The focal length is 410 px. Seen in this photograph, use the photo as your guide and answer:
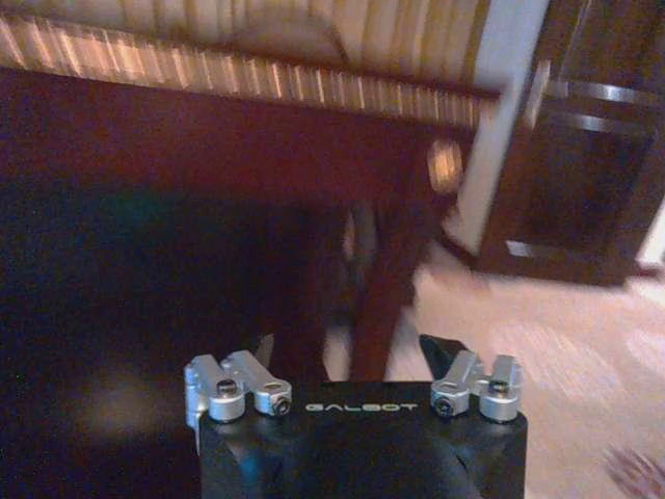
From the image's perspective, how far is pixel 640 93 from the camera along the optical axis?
5.374 ft

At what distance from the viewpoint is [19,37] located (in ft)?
1.061

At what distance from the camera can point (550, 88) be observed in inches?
64.10

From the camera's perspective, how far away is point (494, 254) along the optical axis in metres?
1.922

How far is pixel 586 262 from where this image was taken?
1.954 metres
